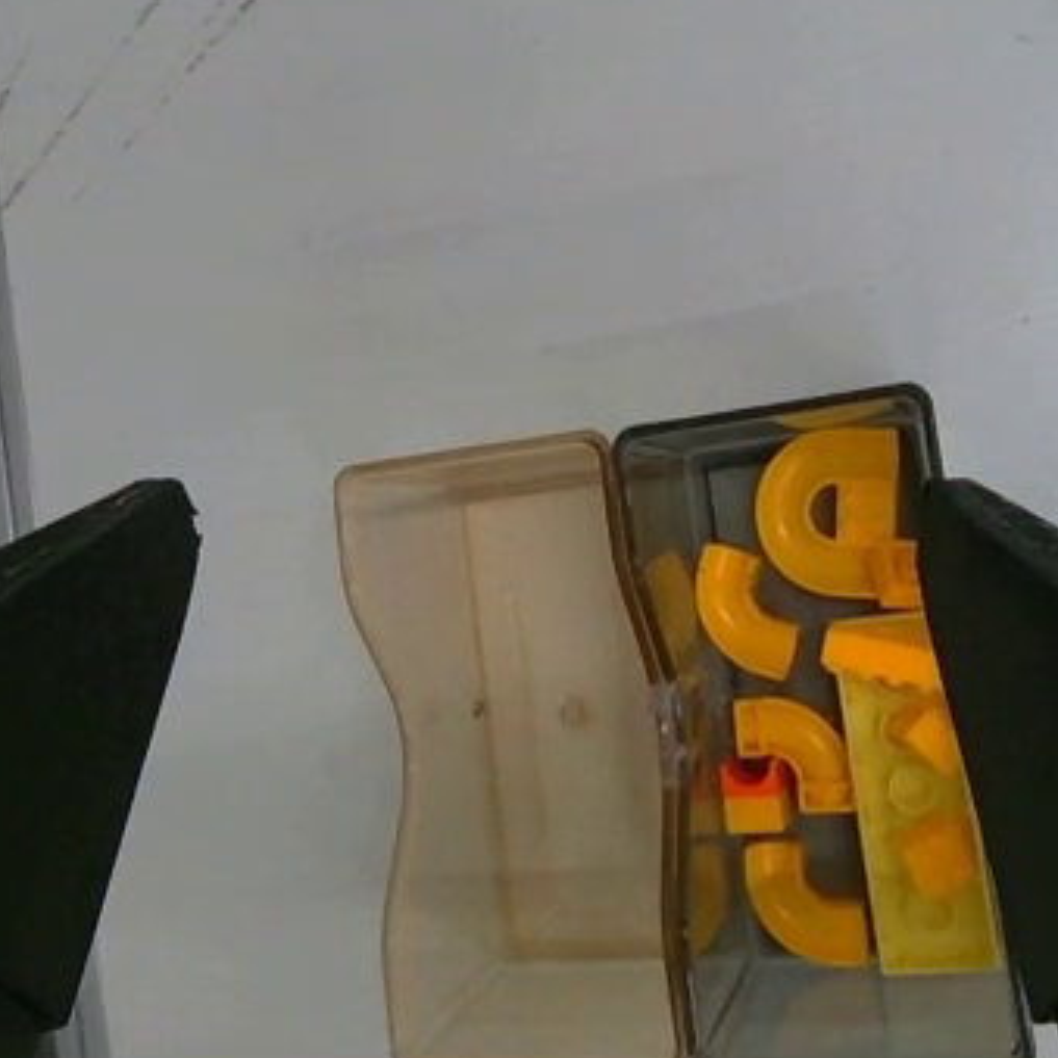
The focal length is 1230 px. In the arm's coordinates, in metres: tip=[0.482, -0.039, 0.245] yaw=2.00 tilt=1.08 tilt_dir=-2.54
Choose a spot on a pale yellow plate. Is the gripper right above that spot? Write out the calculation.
Pale yellow plate: pixel (925, 841)
Going straight down, the gripper lands at: (795, 541)
Gap right in the picture ≈ 0.033 m
Gap up in the picture ≈ -0.080 m
Picture right, in the arm's axes = (cos(yaw), sin(yaw)) = (cos(2.00), sin(2.00)) = (-0.416, 0.909)
Picture up, in the arm's axes = (-sin(yaw), cos(yaw)) = (-0.909, -0.416)
Move = gap right × picture right + gap up × picture up = 0.033 × (-0.416, 0.909) + (-0.080) × (-0.909, -0.416) = (0.059, 0.063) m
Goal = tip + move = (0.482, -0.039) + (0.059, 0.063) = (0.541, 0.024) m
Length of the move = √(0.059² + 0.063²) = 0.086 m
Lined up (within 0.02 m)? 0.086 ≥ 0.02, so no
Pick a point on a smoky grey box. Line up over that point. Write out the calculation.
Smoky grey box: pixel (834, 984)
Going straight down, the gripper lands at: (795, 541)
Gap right in the picture ≈ 0.008 m
Gap up in the picture ≈ -0.120 m
Picture right, in the arm's axes = (cos(yaw), sin(yaw)) = (cos(2.00), sin(2.00)) = (-0.416, 0.909)
Picture up, in the arm's axes = (-sin(yaw), cos(yaw)) = (-0.909, -0.416)
Move = gap right × picture right + gap up × picture up = 0.008 × (-0.416, 0.909) + (-0.120) × (-0.909, -0.416) = (0.106, 0.057) m
Goal = tip + move = (0.482, -0.039) + (0.106, 0.057) = (0.588, 0.018) m
Length of the move = √(0.106² + 0.057²) = 0.120 m
Lined up before the move (within 0.02 m)? 0.120 ≥ 0.02, so no
